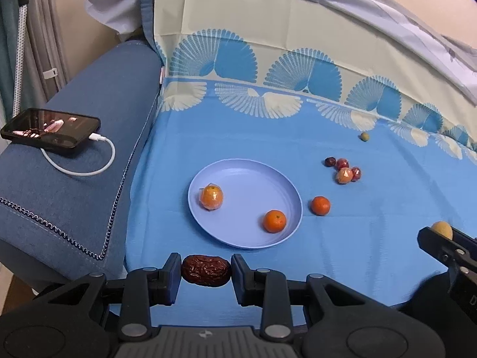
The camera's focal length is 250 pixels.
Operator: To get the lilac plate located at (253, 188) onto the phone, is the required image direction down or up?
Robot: up
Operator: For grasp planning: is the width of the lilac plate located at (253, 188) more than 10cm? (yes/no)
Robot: yes
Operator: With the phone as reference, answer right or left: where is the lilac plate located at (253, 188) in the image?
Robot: right
